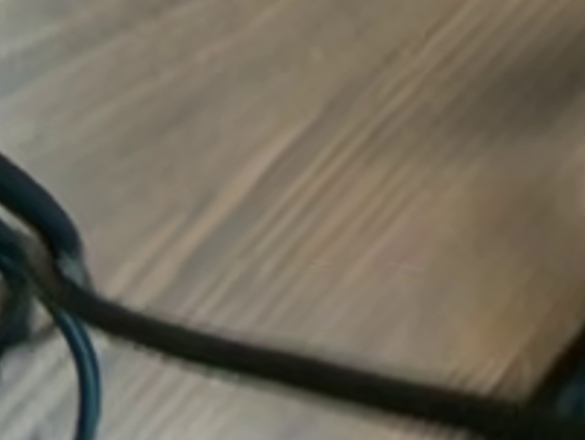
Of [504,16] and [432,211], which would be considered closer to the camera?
[432,211]

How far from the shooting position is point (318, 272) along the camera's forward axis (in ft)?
1.50

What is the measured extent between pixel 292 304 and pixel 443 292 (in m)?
0.09

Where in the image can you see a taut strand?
(455, 400)

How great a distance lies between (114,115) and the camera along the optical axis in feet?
1.34

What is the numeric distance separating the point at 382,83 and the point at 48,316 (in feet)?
0.66

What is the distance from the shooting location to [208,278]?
427 millimetres

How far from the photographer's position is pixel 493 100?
524 millimetres

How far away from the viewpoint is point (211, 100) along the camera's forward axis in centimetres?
43.3

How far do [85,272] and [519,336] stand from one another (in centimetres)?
25.2

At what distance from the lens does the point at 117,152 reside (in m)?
0.41

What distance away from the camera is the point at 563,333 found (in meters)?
0.54

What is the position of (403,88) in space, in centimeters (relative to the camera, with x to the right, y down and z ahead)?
(5.9, -6.8, 49.0)

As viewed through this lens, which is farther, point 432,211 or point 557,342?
point 557,342

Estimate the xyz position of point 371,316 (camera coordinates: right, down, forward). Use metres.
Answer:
(0.041, 0.048, 0.473)

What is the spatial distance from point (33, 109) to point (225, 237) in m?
0.10

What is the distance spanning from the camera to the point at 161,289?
0.42m

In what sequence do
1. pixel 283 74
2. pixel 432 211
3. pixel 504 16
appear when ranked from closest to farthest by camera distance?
1. pixel 283 74
2. pixel 432 211
3. pixel 504 16
